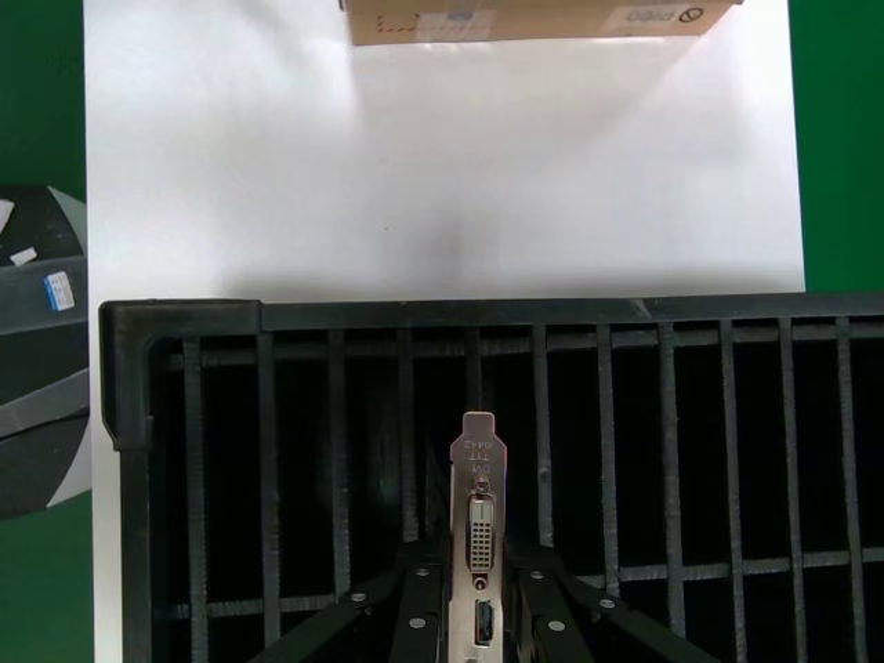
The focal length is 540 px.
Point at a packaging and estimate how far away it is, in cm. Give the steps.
Location: (376, 26)
Opposite edges: (350, 22), (714, 22)
Span in pixels = 714 - 350 = 364 px
Physical span: about 29.8 cm
Depth = focal length * physical span / span in pixels = 540 * 29.8 / 364 = 44.2 cm
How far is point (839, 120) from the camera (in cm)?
49.5
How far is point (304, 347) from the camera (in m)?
0.301
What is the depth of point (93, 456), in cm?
40.5
